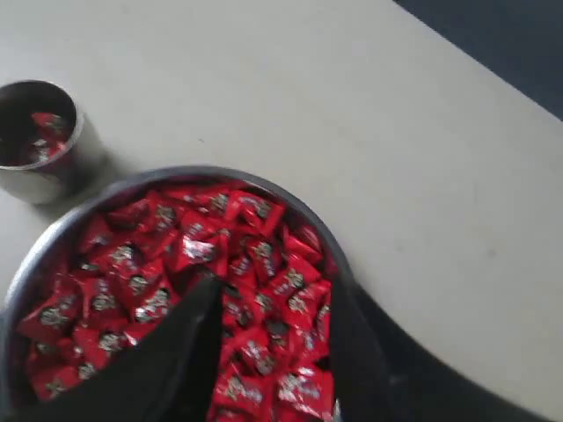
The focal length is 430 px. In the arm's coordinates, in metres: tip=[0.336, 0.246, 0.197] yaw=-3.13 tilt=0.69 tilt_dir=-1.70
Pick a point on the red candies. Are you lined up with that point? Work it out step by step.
Red candies: at (265, 265)
Where the gripper would land if it went straight down: (239, 326)
Offset right in the picture ≈ 0.017 m
Offset up in the picture ≈ 0.043 m
Picture right, in the arm's axes = (cos(yaw), sin(yaw)) = (cos(-3.13), sin(-3.13)) = (-1.000, -0.012)
Picture up, in the arm's axes = (-sin(yaw), cos(yaw)) = (0.012, -1.000)
Move = offset right × picture right + offset up × picture up = 0.017 × (-1.000, -0.012) + 0.043 × (0.012, -1.000) = (-0.016, -0.043) m
Goal = tip + move = (0.336, 0.246) + (-0.016, -0.043) = (0.320, 0.203) m
Length of the move = √((-0.016)² + (-0.043)²) = 0.046 m
Lined up (within 0.02 m)? 0.046 ≥ 0.02, so no
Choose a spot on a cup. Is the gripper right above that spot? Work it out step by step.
Cup: at (40, 141)
Where the gripper would land if it went straight down: (239, 326)
Offset right in the picture ≈ -0.146 m
Offset up in the picture ≈ 0.122 m
Picture right, in the arm's axes = (cos(yaw), sin(yaw)) = (cos(-3.13), sin(-3.13)) = (-1.000, -0.012)
Picture up, in the arm's axes = (-sin(yaw), cos(yaw)) = (0.012, -1.000)
Move = offset right × picture right + offset up × picture up = -0.146 × (-1.000, -0.012) + 0.122 × (0.012, -1.000) = (0.147, -0.120) m
Goal = tip + move = (0.336, 0.246) + (0.147, -0.120) = (0.483, 0.126) m
Length of the move = √(0.147² + (-0.120)²) = 0.190 m
Lined up (within 0.02 m)? 0.190 ≥ 0.02, so no
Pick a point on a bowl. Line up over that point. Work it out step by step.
Bowl: at (53, 242)
Where the gripper would land if it went straight down: (239, 326)
Offset right in the picture ≈ -0.125 m
Offset up in the picture ≈ 0.051 m
Picture right, in the arm's axes = (cos(yaw), sin(yaw)) = (cos(-3.13), sin(-3.13)) = (-1.000, -0.012)
Picture up, in the arm's axes = (-sin(yaw), cos(yaw)) = (0.012, -1.000)
Move = offset right × picture right + offset up × picture up = -0.125 × (-1.000, -0.012) + 0.051 × (0.012, -1.000) = (0.126, -0.049) m
Goal = tip + move = (0.336, 0.246) + (0.126, -0.049) = (0.462, 0.197) m
Length of the move = √(0.126² + (-0.049)²) = 0.135 m
Already lined up (within 0.02 m)? 0.135 ≥ 0.02, so no
